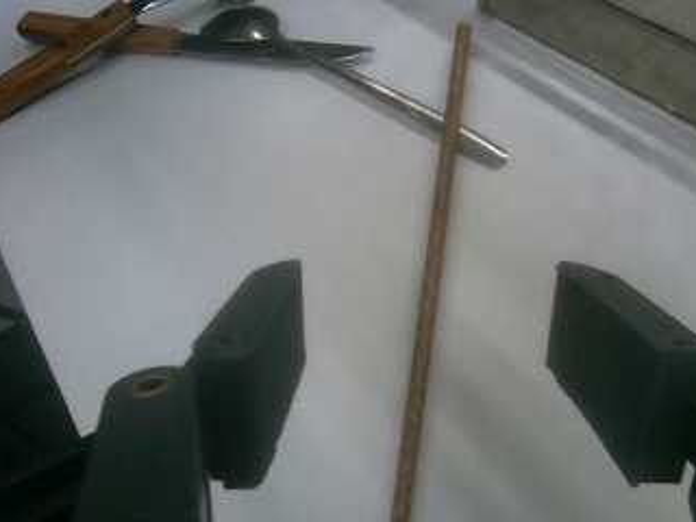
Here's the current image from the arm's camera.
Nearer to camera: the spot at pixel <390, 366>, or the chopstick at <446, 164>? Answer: Closer: the spot at pixel <390, 366>
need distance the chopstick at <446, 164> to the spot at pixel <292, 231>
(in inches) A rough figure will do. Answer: 3 in or so.
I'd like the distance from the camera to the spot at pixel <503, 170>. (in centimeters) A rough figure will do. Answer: The spot at pixel <503, 170> sits about 18 cm away.
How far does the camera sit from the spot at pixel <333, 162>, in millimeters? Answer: Maybe 200 mm.
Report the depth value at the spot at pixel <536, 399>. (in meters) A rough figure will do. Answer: Looks like 0.14 m.
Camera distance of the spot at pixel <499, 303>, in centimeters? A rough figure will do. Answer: Looks like 16 cm.
